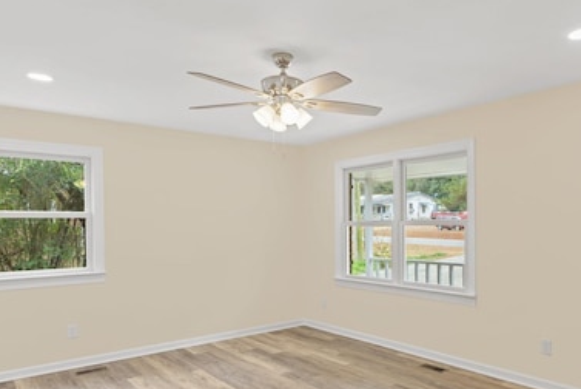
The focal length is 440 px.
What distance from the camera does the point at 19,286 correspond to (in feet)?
14.4

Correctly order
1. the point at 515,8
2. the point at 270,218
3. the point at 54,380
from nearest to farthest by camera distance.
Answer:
the point at 515,8, the point at 54,380, the point at 270,218

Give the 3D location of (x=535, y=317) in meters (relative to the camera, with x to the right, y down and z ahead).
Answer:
(2.01, 1.01, 3.26)

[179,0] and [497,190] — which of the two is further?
[497,190]

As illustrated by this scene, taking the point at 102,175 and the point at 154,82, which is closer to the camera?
the point at 154,82

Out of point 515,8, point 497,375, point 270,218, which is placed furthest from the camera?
point 270,218

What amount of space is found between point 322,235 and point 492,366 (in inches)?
106

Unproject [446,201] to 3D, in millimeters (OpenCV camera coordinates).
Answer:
(1581, 72, 4231)

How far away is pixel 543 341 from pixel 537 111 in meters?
1.88

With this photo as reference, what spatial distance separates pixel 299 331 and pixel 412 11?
429cm

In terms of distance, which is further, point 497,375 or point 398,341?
point 398,341

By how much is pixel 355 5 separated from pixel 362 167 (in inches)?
123

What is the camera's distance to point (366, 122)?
464cm

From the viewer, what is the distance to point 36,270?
15.0ft

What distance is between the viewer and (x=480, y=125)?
3.80 m

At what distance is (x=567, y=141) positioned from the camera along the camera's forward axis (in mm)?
3122

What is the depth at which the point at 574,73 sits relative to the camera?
114 inches

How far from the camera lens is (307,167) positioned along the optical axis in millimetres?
6020

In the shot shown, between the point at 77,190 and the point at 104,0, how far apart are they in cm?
288

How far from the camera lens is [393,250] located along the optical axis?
4.74m

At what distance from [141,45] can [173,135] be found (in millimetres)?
2352

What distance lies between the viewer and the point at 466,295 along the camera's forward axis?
3817 millimetres

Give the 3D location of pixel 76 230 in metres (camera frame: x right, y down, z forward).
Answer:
(-2.08, 0.39, 4.79)
